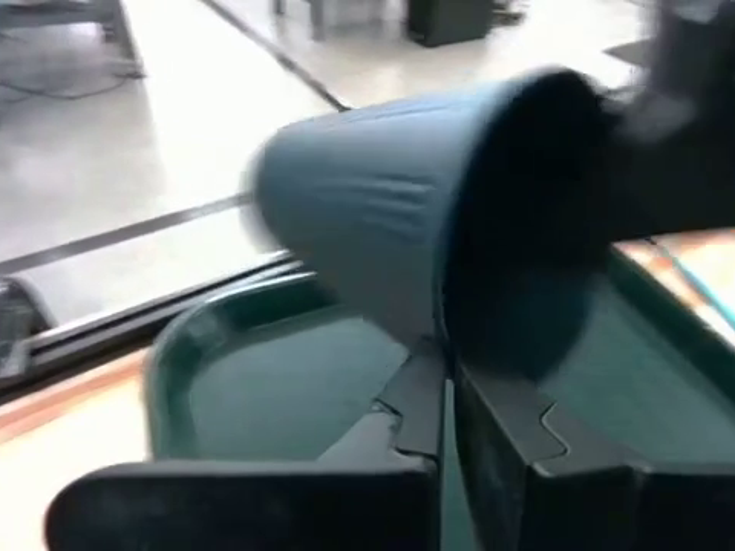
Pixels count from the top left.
Report the depth value at the point at column 380, row 182. Report lengths in cm. Digits only.
11.6

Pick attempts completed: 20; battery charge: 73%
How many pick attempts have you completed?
I have completed 20 pick attempts.

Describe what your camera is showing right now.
My dark gripper fingers are holding the rim of a tilted blue-grey cup above a green tray, with a pale, shiny floor in the background.

Give me the range from the camera to pixel column 362, row 440. Report lengths in cm. Digits only.
6.4

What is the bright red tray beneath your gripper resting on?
The tray beneath my gripper is dark green, not red, and it seems to rest on a light wood-coloured surface.

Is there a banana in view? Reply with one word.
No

